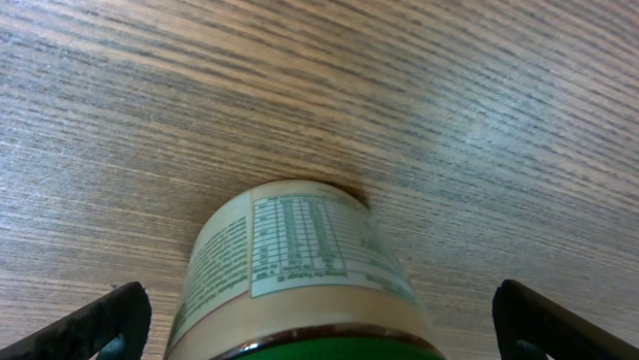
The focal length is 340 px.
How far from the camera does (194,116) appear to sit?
10.0cm

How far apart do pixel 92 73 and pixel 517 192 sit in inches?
5.86

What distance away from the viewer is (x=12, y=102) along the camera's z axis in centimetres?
9.0

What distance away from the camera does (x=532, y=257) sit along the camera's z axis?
148 mm

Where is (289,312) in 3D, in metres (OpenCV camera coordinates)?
(-0.006, 0.026, 0.066)

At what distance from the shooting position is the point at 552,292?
0.528ft

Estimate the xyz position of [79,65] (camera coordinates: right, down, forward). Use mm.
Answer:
(-64, -31, 89)

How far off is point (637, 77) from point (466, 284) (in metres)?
0.100

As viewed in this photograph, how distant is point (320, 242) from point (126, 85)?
0.069m

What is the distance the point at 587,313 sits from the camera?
17.3cm

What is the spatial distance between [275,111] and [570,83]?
10.0cm

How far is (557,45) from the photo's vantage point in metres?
0.105

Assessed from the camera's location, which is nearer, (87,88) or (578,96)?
(87,88)

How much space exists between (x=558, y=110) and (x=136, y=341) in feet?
0.498

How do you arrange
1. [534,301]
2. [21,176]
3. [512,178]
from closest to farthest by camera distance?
[534,301] < [21,176] < [512,178]

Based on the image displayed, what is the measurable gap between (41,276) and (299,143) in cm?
10.1

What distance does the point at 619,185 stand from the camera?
5.36 inches

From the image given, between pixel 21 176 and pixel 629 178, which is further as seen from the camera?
pixel 629 178

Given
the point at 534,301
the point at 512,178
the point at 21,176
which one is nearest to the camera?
the point at 534,301

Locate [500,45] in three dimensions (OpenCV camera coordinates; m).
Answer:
(0.056, -0.042, 0.103)

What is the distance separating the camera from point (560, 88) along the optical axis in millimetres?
112

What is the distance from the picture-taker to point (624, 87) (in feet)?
0.379

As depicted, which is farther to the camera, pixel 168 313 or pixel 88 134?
pixel 168 313
